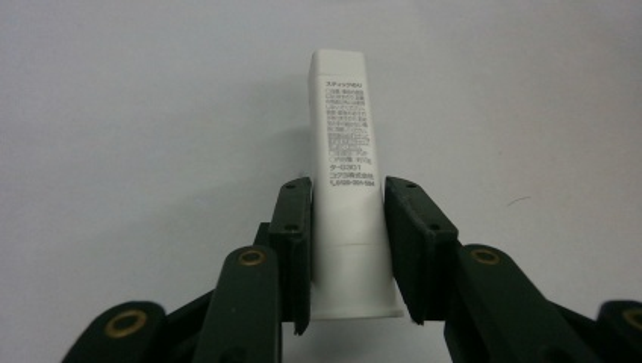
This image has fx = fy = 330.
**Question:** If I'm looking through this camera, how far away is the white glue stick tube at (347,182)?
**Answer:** Around 83 millimetres.

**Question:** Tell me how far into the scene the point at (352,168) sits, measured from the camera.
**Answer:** Around 84 millimetres.

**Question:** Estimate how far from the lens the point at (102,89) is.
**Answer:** Around 135 millimetres.

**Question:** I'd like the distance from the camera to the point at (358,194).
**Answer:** Around 82 millimetres.

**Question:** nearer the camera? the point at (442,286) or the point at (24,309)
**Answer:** The point at (442,286).

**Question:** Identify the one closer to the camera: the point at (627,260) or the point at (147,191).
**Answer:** The point at (147,191).

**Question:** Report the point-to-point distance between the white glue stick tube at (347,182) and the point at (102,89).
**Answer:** Around 117 millimetres.

